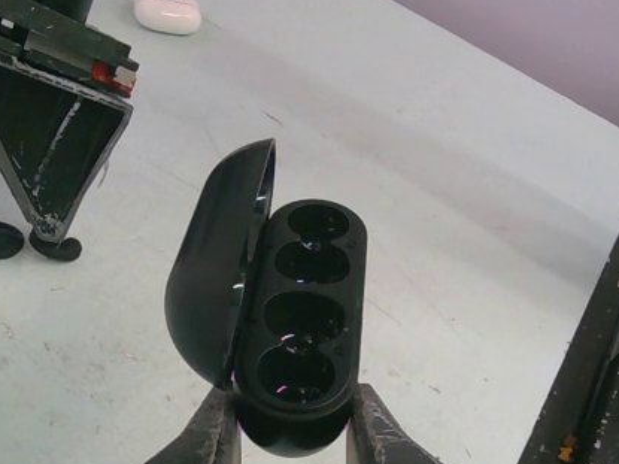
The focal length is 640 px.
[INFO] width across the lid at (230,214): 1.3cm
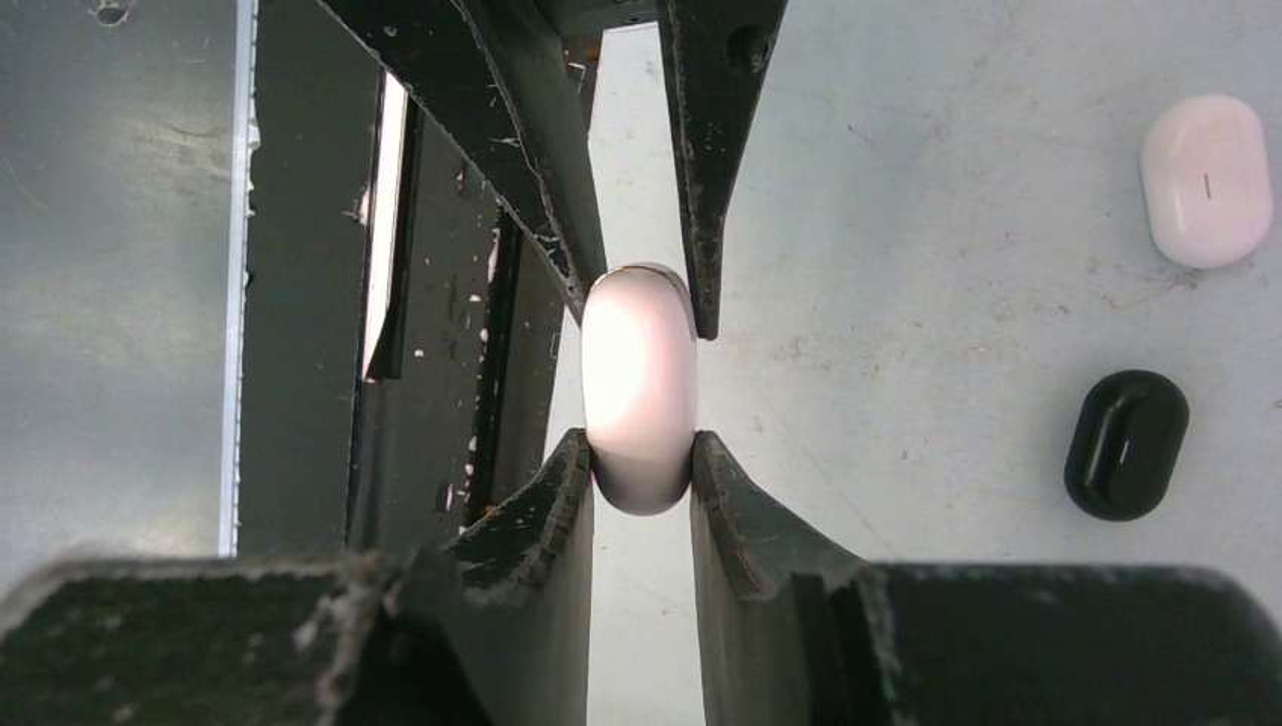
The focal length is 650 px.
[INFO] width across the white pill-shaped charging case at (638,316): 2.3cm
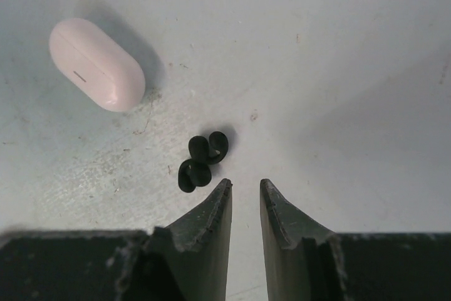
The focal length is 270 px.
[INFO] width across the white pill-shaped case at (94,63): 3.7cm
